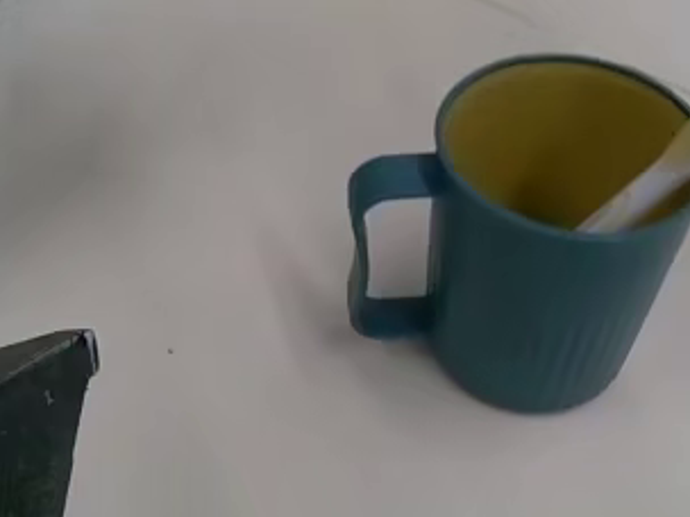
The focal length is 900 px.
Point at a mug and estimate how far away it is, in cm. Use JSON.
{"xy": [534, 304], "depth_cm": 25.6}
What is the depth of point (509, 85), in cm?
27.4
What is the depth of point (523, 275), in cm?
24.9
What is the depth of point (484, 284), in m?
0.259
